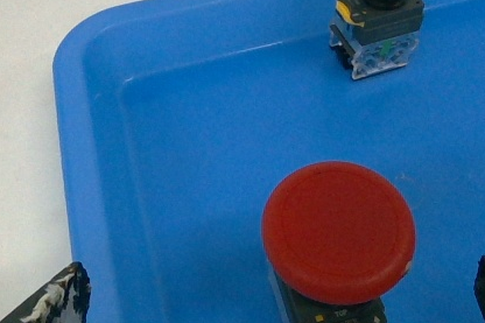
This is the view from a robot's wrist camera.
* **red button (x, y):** [337, 245]
